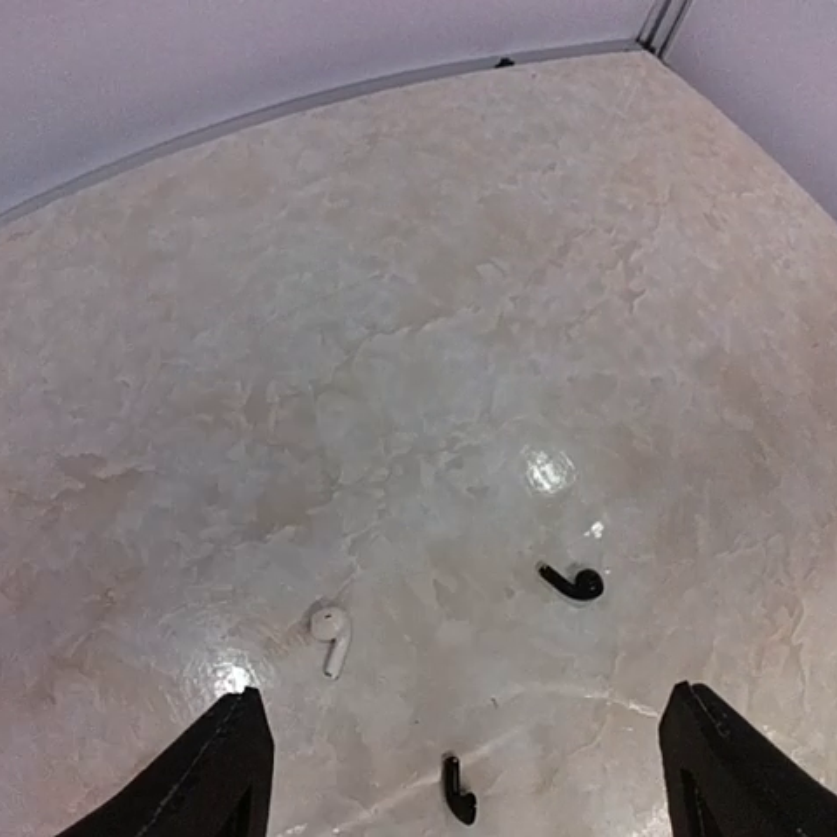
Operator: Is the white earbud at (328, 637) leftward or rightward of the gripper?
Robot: left
